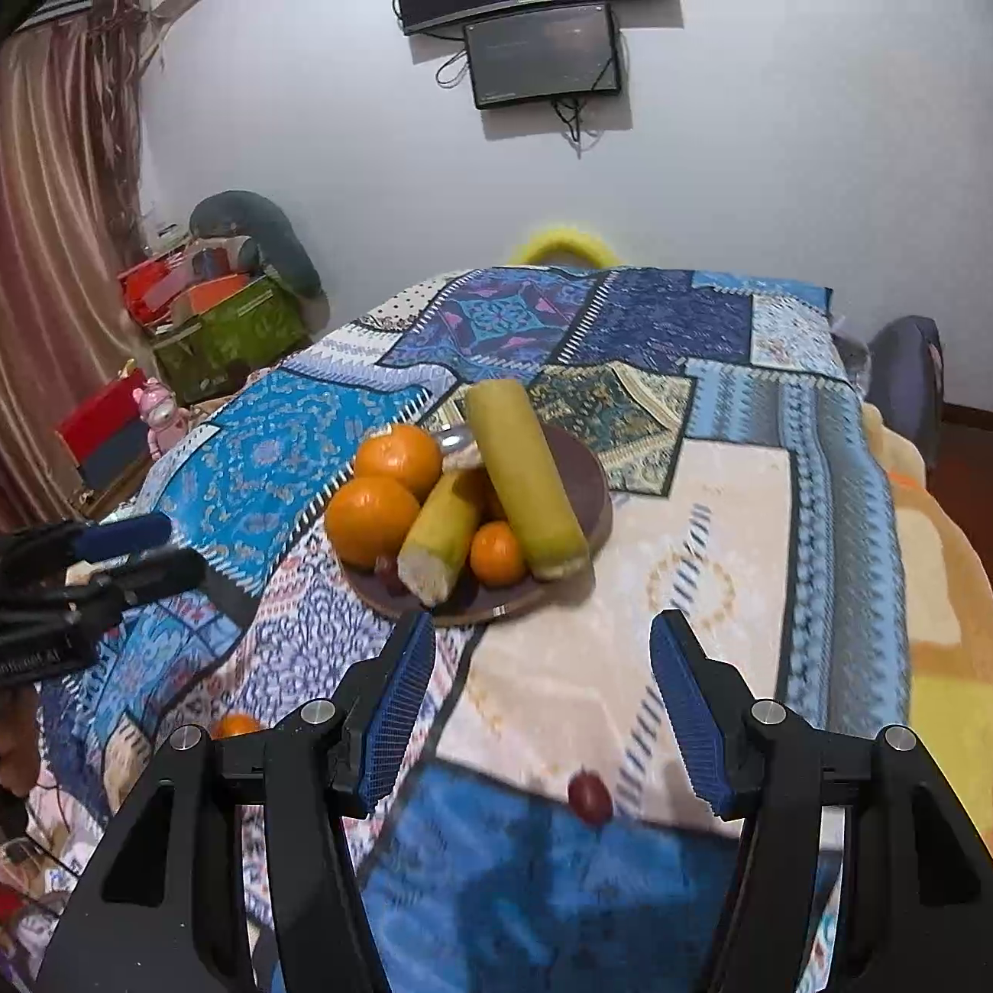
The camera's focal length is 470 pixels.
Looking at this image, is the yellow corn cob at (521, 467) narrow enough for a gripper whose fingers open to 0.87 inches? no
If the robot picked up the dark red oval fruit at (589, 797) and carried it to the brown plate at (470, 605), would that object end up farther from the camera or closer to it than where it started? farther
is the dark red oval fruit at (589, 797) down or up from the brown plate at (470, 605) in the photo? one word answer down
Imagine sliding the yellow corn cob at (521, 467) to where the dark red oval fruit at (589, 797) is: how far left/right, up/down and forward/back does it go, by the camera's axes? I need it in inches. 1.3 inches right, 6.1 inches down, 2.6 inches back
